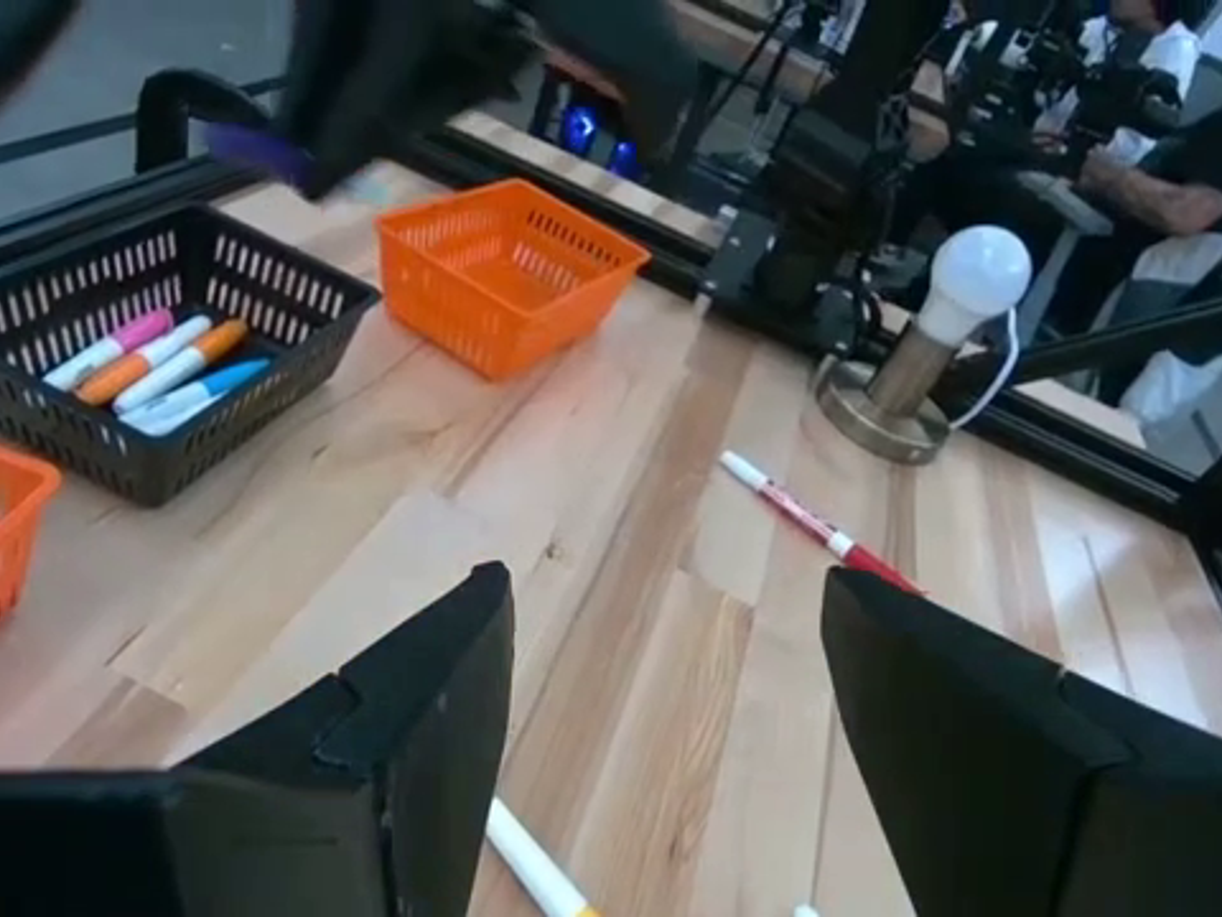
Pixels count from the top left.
Question: In image coordinates, is the orange basket at (507, 271) located right or left of the black basket at (184, 263)?
Answer: Right

Question: From the camera's view, does the red marker at (744, 472) sit to the right or to the left of the black basket at (184, 263)?
Answer: Right

Question: in terms of distance from the camera, is the red marker at (744, 472) farther or closer than the white-capped marker at (535, 869)?
Answer: Farther

Question: The white-capped marker at (535, 869) is the destination. Which way should the black basket at (184, 263) be pushed: left or right?
Answer: Right

Question: As seen in the frame, should the white-capped marker at (535, 869) be carried up or down to reach the black basket at (184, 263)?
Answer: Up

Question: Would the black basket at (184, 263) turn out too wide for fingers spreading to 23 cm?
Answer: No

Question: with the white-capped marker at (535, 869) as reference, is the red marker at (744, 472) up or down in the image
Answer: Up

Question: Which way in the image, up or down, should the robot move the orange basket at (507, 271) to put it at the white-capped marker at (535, 869)?
Answer: Down

